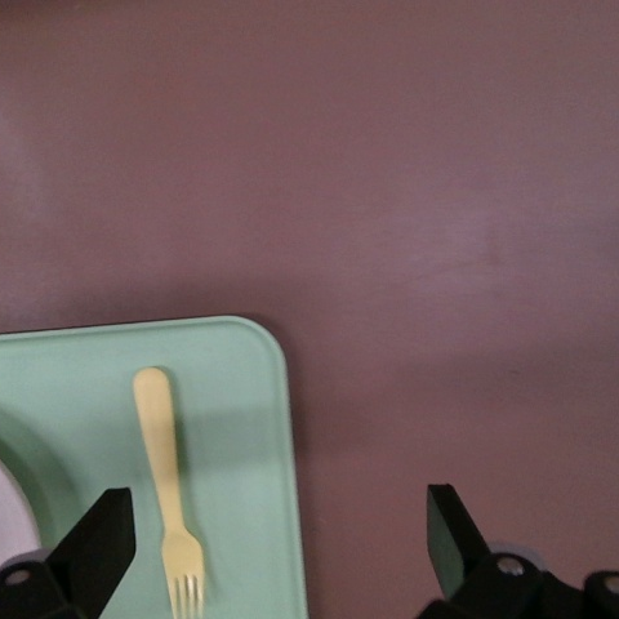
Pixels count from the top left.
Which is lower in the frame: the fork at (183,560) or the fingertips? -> The fork at (183,560).
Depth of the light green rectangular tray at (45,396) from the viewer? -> Approximately 313 mm.
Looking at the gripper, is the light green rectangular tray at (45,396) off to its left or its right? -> Left.
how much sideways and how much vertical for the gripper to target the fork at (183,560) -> Left: 71 mm and down: 117 mm.
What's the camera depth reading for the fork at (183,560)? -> Approximately 317 mm.
